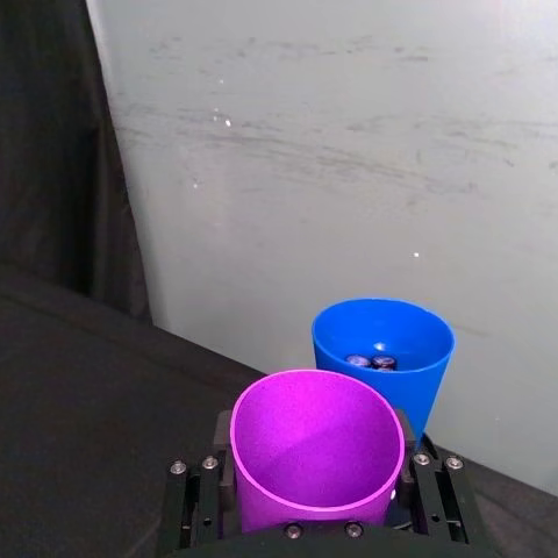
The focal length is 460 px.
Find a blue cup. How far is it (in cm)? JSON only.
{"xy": [370, 328], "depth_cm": 23.6}
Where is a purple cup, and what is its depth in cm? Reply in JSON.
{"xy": [316, 438], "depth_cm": 16.5}
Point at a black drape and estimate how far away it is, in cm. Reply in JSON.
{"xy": [16, 174], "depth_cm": 72.5}
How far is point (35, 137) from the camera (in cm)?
73.1
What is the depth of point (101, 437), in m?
0.382
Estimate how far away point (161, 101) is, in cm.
77.4
